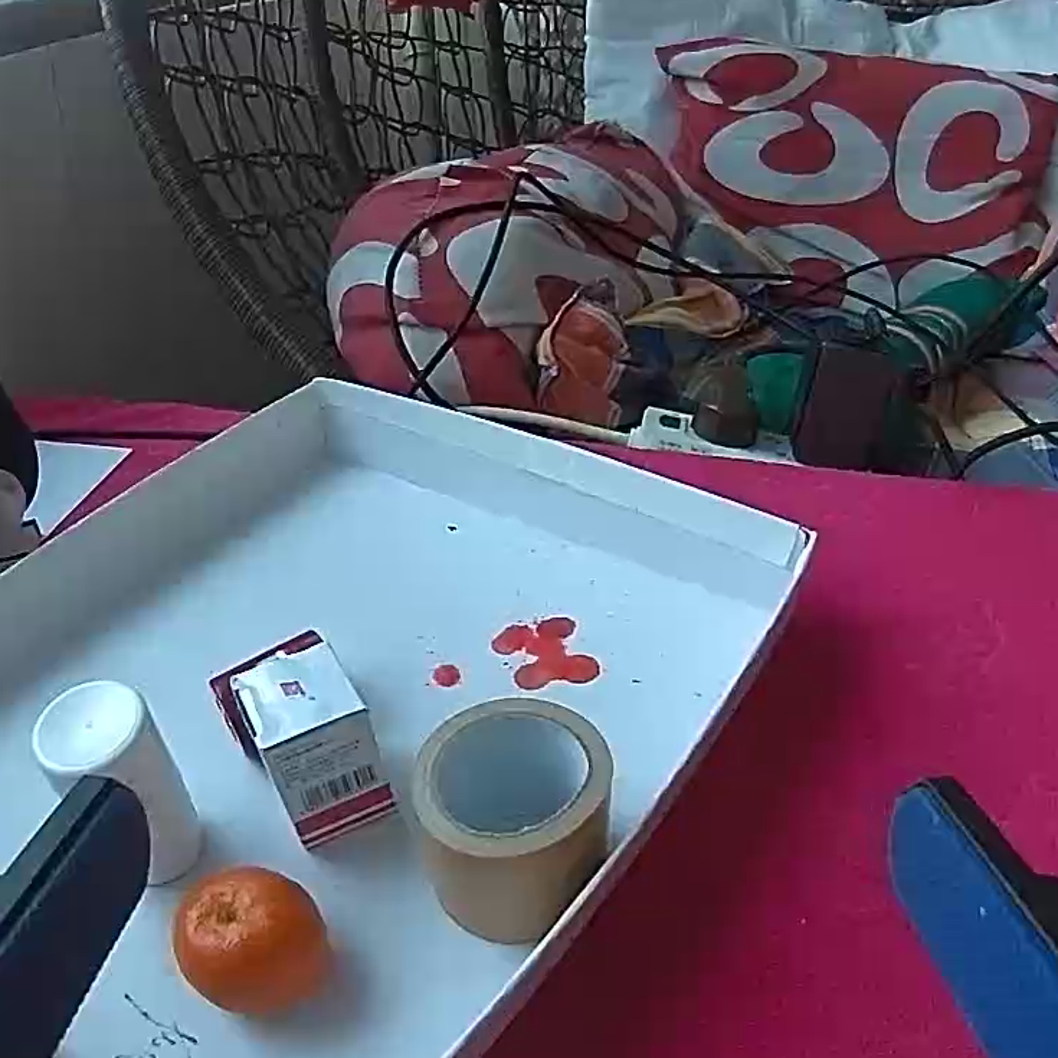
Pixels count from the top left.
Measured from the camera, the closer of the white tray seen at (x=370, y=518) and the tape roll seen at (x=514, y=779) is the tape roll.
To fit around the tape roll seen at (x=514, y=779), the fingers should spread 5 cm.
